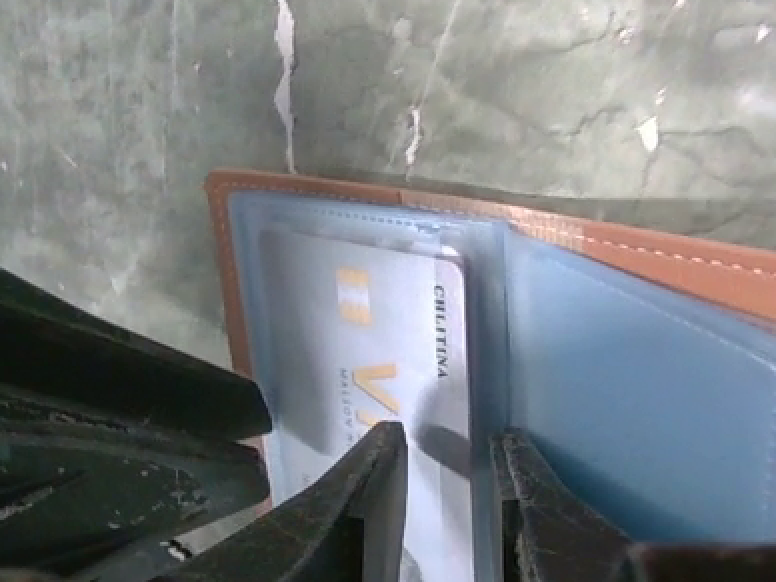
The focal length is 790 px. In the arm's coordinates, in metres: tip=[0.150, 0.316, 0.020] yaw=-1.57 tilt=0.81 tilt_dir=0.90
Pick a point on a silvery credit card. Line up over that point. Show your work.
Silvery credit card: at (365, 339)
Spot straight below the gripper: (462, 433)
Gap right in the image ≈ -0.024 m
Gap up in the image ≈ 0.014 m
Image right, in the arm's axes = (cos(yaw), sin(yaw)) = (cos(-1.57), sin(-1.57)) = (0.001, -1.000)
Image up, in the arm's axes = (-sin(yaw), cos(yaw)) = (1.000, 0.001)
Move = gap right × image right + gap up × image up = -0.024 × (0.001, -1.000) + 0.014 × (1.000, 0.001) = (0.014, 0.024) m
Target = tip + move = (0.150, 0.316) + (0.014, 0.024) = (0.164, 0.340) m
Length of the move = √(0.014² + 0.024²) = 0.028 m
Lined up before moving (within 0.02 m)? 0.028 ≥ 0.02, so no
